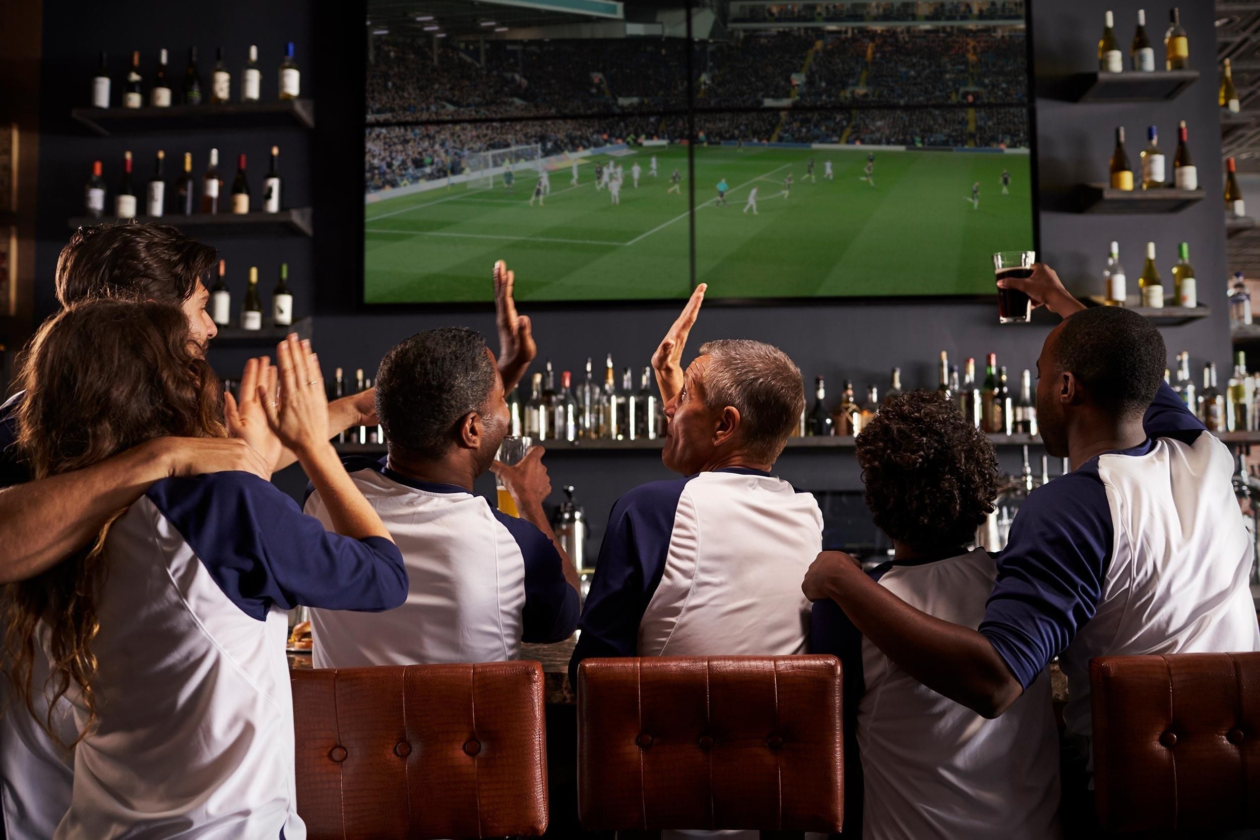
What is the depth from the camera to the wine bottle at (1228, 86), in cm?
422.7
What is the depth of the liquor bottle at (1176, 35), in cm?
400.4
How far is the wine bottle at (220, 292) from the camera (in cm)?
420.7
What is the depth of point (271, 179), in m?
4.234
